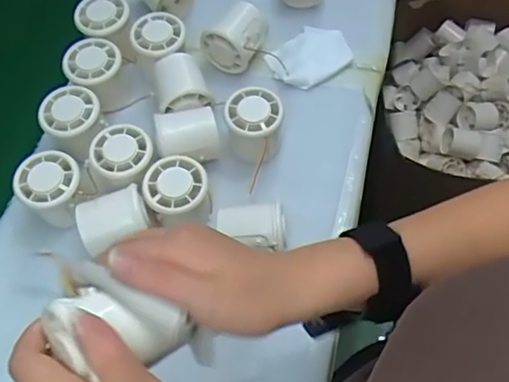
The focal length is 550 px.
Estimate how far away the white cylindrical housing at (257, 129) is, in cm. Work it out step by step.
Opposite edges: (253, 86), (253, 163)
Real size ≈ 7.4 cm
Apparent size = 163 - 86 = 77 px
Distance from the camera = focal length * real size / apparent size = 550 * 7.4 / 77 = 52.9 cm
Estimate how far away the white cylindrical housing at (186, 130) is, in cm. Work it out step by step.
Opposite edges: (155, 135), (219, 135)
Real size ≈ 6.1 cm
Apparent size = 219 - 155 = 64 px
Distance from the camera = focal length * real size / apparent size = 550 * 6.1 / 64 = 52.4 cm
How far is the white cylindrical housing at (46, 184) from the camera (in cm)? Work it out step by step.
Opposite edges: (56, 150), (56, 227)
Real size ≈ 7.0 cm
Apparent size = 227 - 150 = 77 px
Distance from the camera = focal length * real size / apparent size = 550 * 7.0 / 77 = 50.0 cm
